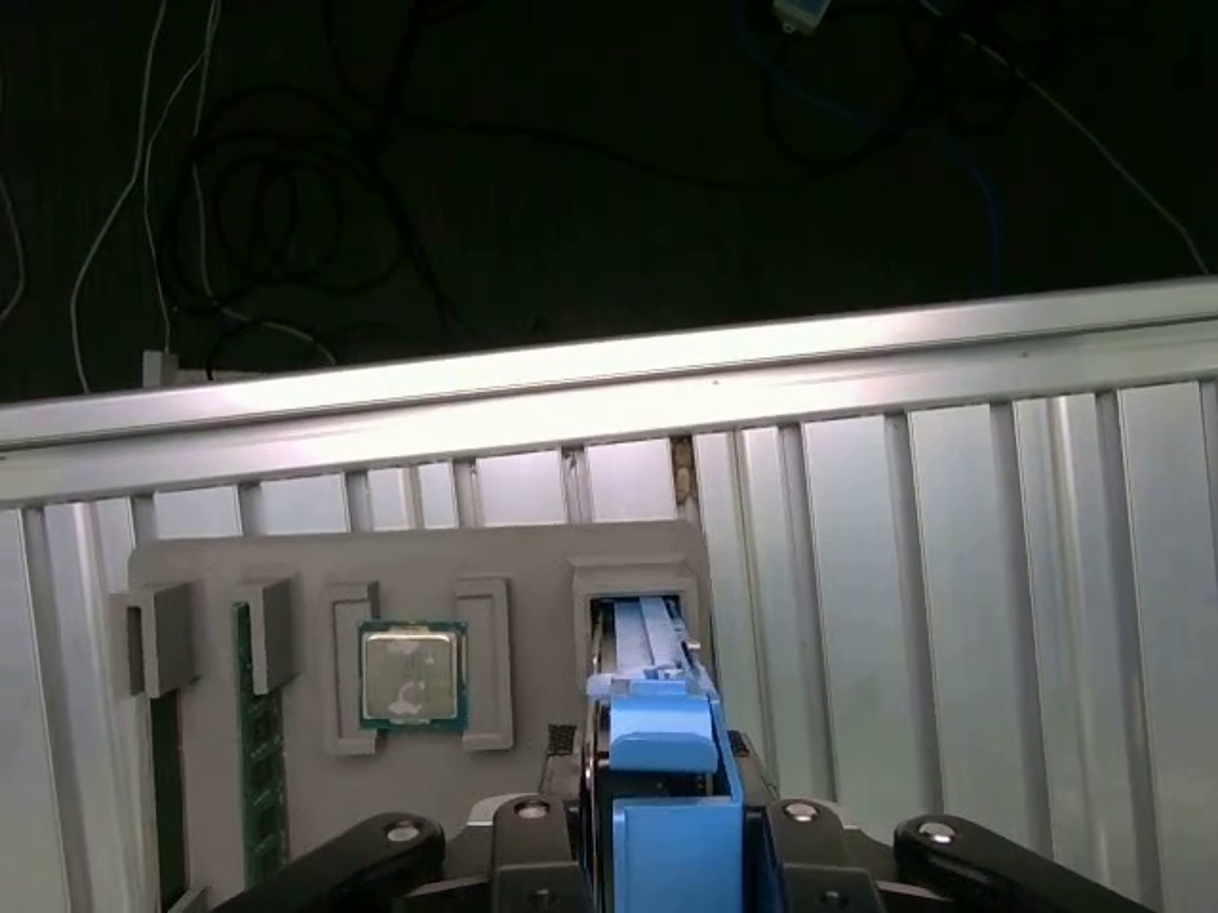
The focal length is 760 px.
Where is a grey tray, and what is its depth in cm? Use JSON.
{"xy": [512, 554], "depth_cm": 27.0}
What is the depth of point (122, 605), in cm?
25.0
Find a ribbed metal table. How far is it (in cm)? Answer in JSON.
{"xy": [914, 533], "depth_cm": 28.1}
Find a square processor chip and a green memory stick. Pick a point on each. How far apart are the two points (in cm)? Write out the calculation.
Square processor chip: pixel (410, 676), depth ≈ 25.8 cm
Green memory stick: pixel (263, 744), depth ≈ 25.7 cm
Gap across the image ≈ 5.6 cm
Depth gap = 25.8 − 25.7 = 0.1 cm
Straight-line distance = √(gap across the image² + depth gap²) = √(5.6² + 0.1²) = 5.6 cm
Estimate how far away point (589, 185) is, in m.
1.097
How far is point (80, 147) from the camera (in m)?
1.111
